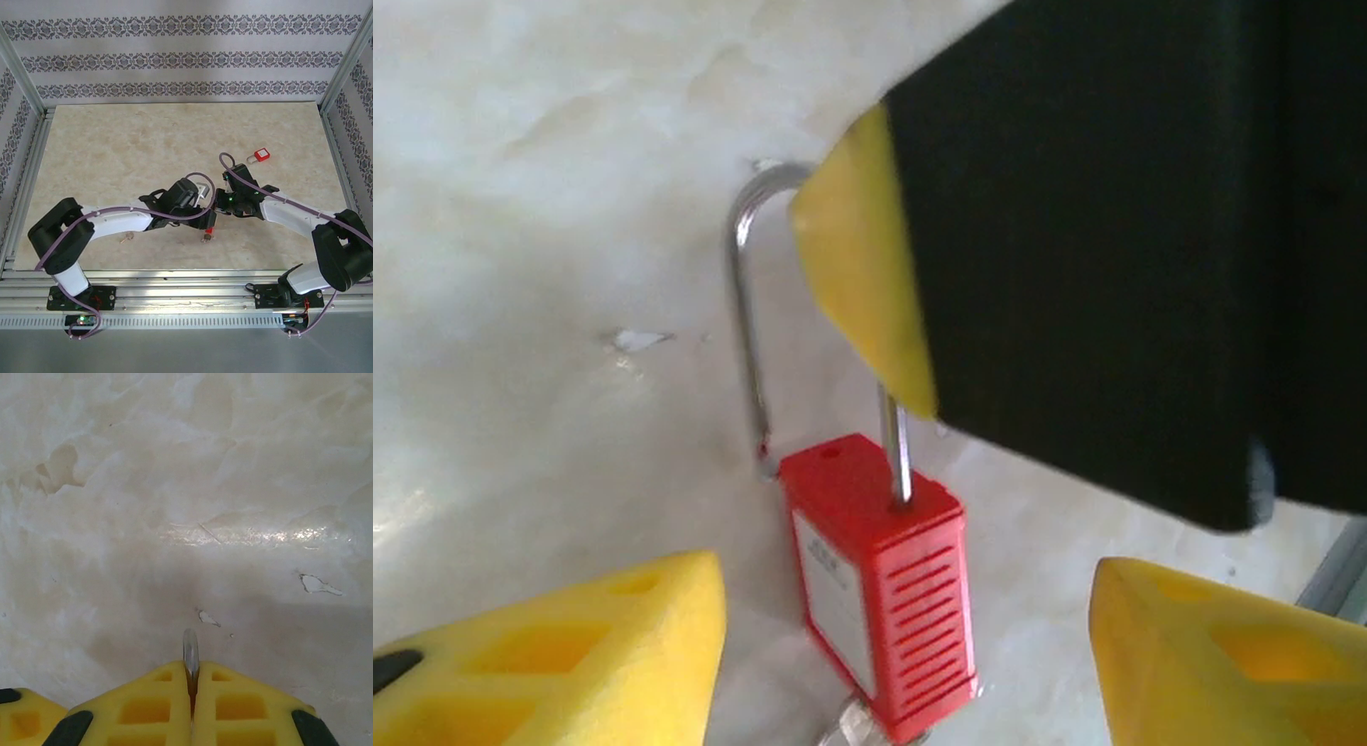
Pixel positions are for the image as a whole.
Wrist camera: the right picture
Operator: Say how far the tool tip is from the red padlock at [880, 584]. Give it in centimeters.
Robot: 2 centimeters
